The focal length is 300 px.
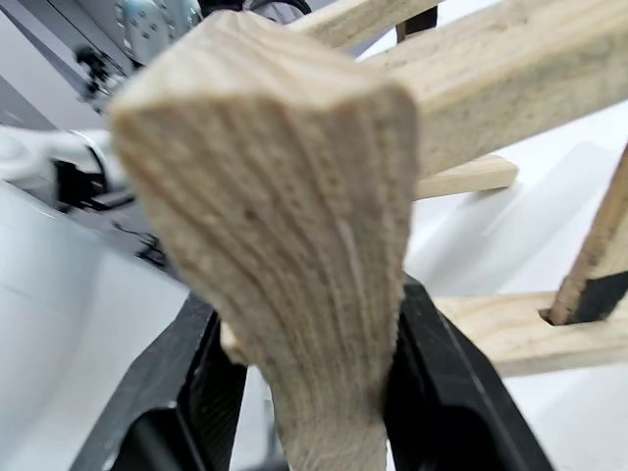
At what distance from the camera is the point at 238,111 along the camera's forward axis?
3.9cm

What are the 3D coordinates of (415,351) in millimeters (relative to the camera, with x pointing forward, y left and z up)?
(58, -20, -19)

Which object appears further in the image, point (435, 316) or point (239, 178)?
point (435, 316)

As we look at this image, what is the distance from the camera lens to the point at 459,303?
0.094 metres

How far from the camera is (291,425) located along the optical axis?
0.213 ft

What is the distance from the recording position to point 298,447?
0.069 m

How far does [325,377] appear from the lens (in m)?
0.059

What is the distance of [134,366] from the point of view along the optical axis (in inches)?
2.31

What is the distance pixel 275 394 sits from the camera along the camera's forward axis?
6.0 centimetres

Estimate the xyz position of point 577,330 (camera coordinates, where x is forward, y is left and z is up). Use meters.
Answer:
(0.083, -0.074, -0.021)

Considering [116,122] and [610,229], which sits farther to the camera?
[610,229]

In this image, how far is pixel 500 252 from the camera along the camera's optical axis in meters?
0.259

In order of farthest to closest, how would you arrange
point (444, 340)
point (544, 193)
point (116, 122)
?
1. point (544, 193)
2. point (444, 340)
3. point (116, 122)

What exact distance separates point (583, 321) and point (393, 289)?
69 mm

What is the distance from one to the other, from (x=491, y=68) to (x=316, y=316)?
0.051m

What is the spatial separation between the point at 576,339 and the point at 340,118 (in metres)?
0.091

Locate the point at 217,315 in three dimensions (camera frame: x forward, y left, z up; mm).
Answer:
(66, 21, -14)

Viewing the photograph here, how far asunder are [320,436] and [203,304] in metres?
0.040

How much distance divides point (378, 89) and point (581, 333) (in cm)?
9.0

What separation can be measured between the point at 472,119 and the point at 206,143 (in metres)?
0.044

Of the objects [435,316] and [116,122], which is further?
[435,316]

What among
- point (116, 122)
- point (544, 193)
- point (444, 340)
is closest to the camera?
point (116, 122)

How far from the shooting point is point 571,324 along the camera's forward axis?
0.083 m
